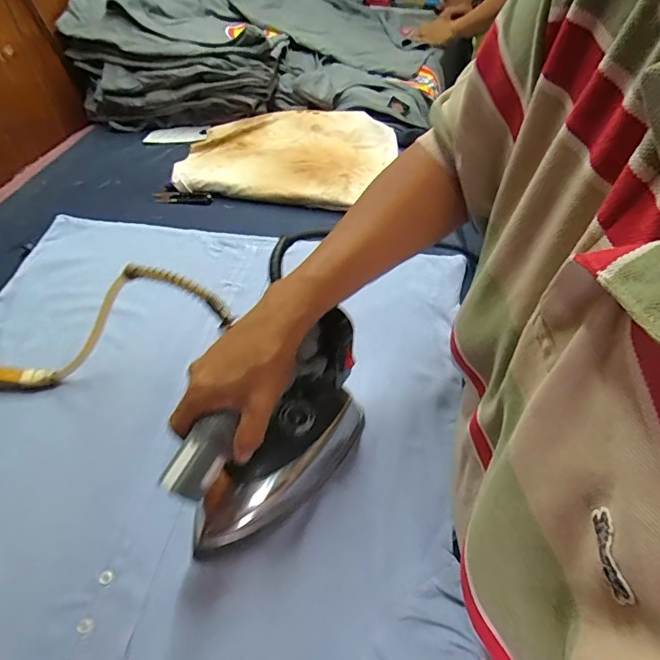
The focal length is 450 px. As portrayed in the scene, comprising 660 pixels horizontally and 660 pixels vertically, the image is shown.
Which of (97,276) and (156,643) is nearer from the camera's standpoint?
(156,643)

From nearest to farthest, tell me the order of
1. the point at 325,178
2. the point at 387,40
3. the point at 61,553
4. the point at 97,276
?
the point at 61,553 → the point at 97,276 → the point at 325,178 → the point at 387,40

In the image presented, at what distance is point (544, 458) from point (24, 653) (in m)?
0.38

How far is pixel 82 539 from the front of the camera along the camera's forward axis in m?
0.39

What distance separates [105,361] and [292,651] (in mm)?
351

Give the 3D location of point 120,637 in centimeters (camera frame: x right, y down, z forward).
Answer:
(-15.6, 22.8, 33.8)

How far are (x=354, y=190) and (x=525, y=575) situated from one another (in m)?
0.59

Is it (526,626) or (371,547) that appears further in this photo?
(371,547)

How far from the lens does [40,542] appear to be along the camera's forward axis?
388 millimetres

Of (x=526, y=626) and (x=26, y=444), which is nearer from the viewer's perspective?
(x=526, y=626)

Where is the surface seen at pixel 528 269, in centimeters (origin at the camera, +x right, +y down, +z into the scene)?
(10.9, -3.3, 25.1)

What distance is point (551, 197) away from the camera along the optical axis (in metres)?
0.23

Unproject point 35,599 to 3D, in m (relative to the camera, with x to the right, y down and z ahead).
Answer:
(-0.230, 0.210, 0.354)

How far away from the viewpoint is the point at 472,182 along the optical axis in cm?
32.3

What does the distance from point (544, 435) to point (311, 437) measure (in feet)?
0.73

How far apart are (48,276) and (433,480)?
55.8 centimetres

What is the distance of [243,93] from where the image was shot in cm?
85.7

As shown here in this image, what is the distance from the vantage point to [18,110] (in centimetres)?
82.4

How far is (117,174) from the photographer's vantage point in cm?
80.2

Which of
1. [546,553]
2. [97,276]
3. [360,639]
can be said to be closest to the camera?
[546,553]

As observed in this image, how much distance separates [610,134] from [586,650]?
0.699 ft

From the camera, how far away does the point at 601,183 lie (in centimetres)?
19.8

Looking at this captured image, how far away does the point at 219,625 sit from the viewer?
341 mm
